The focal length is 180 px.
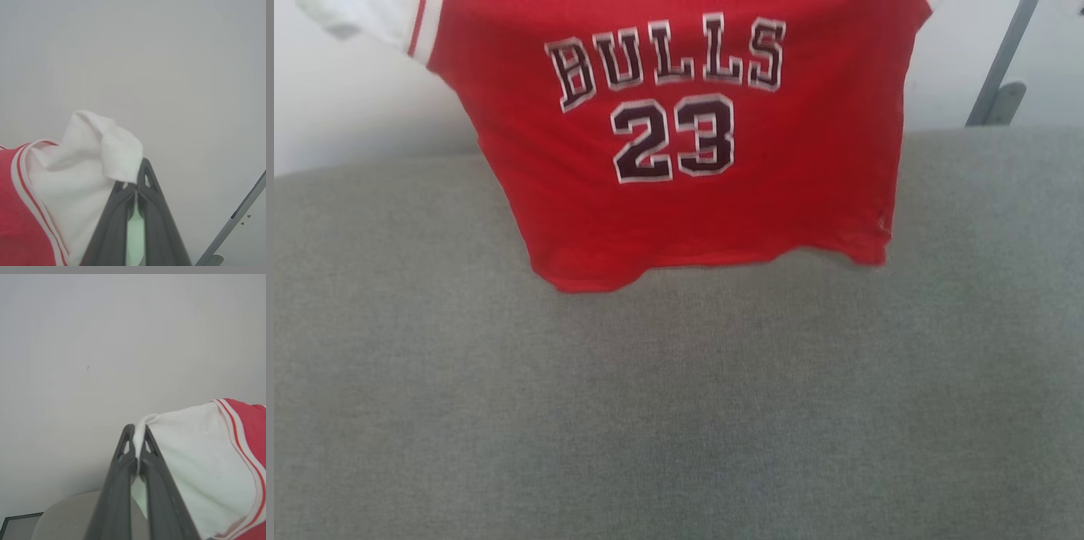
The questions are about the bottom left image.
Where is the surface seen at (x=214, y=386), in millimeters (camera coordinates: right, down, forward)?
(210, -52, 459)

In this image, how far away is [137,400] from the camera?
1.518ft

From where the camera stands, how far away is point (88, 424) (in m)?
0.497

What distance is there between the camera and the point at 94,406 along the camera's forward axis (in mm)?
462

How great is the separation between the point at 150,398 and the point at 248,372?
25.7 cm

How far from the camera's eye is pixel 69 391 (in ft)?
1.409

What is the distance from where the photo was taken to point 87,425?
19.62 inches

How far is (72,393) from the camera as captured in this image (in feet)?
1.425

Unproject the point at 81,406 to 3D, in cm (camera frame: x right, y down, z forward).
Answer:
(-12.9, -0.1, 46.0)

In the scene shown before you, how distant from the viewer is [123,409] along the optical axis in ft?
1.563

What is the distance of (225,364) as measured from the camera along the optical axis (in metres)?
0.428

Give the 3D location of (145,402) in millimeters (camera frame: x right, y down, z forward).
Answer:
(31, -10, 469)

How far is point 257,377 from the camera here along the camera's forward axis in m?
0.454
